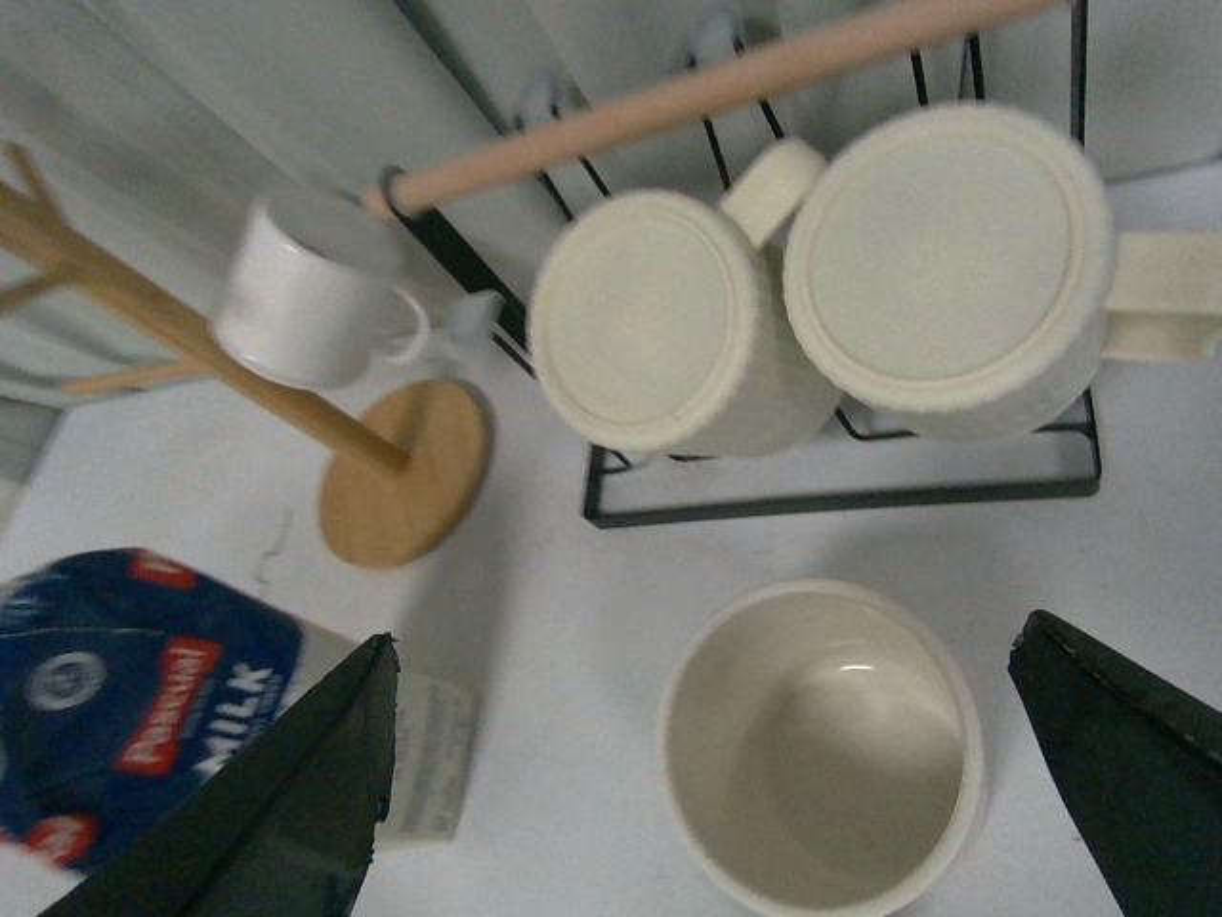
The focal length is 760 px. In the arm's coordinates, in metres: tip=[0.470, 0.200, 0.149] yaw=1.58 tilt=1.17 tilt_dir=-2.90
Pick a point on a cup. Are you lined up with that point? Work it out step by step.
Cup: pixel (663, 348)
Going straight down, the gripper lands at: (928, 845)
Offset right in the picture ≈ -0.024 m
Offset up in the picture ≈ 0.106 m
Picture right, in the arm's axes = (cos(yaw), sin(yaw)) = (cos(1.58), sin(1.58)) = (-0.009, 1.000)
Picture up, in the arm's axes = (-sin(yaw), cos(yaw)) = (-1.000, -0.009)
Move = offset right × picture right + offset up × picture up = -0.024 × (-0.009, 1.000) + 0.106 × (-1.000, -0.009) = (-0.106, -0.025) m
Target = tip + move = (0.470, 0.200) + (-0.106, -0.025) = (0.364, 0.175) m
Length of the move = √((-0.106)² + (-0.025)²) = 0.109 m
Lined up (within 0.02 m)? 0.109 ≥ 0.02, so no
